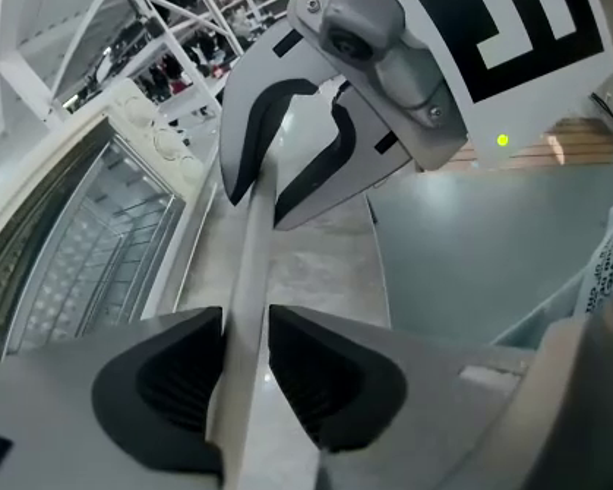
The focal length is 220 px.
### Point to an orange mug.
orange mug not visible

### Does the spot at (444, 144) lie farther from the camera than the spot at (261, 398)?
no

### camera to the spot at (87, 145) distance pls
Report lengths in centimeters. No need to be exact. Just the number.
16

